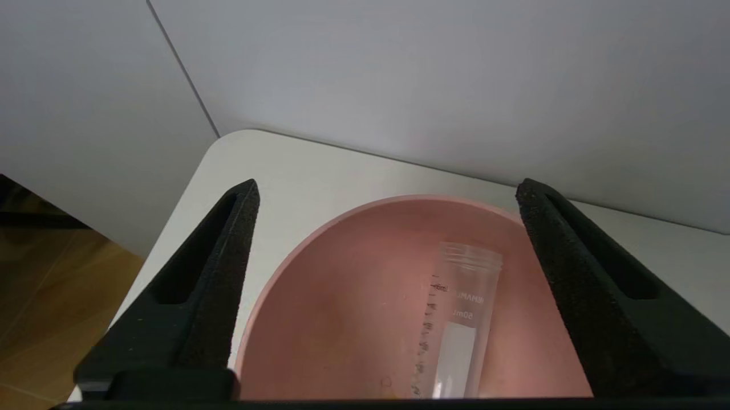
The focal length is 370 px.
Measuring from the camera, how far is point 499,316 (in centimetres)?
19.4

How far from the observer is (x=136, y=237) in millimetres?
703

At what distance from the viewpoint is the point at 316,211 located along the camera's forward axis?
250mm

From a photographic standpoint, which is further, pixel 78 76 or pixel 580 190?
pixel 78 76

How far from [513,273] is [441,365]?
61 millimetres

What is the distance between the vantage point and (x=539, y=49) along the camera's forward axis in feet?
0.541

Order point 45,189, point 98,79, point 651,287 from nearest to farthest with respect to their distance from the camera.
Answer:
point 651,287, point 98,79, point 45,189

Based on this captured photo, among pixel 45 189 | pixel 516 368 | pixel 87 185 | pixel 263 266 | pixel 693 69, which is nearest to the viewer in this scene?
pixel 693 69

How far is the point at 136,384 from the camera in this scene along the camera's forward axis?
5.8cm

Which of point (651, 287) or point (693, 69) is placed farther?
point (693, 69)

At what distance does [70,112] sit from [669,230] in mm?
481

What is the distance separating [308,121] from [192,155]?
152 mm

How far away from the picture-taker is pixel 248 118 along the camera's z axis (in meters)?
0.271

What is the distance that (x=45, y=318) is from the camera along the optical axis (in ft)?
3.122

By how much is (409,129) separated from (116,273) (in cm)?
106.2

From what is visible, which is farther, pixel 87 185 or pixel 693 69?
pixel 87 185

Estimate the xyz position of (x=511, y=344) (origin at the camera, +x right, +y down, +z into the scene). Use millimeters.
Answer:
(77, 73, 187)

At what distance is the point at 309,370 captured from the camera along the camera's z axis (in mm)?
178

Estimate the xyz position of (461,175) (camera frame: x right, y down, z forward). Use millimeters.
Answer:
(72, -19, 263)

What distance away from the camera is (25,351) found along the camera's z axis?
916mm

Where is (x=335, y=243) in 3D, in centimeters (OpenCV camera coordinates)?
(-1.2, 1.9, 17.2)

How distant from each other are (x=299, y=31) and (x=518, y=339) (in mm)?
193

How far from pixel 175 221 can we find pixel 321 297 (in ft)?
0.421
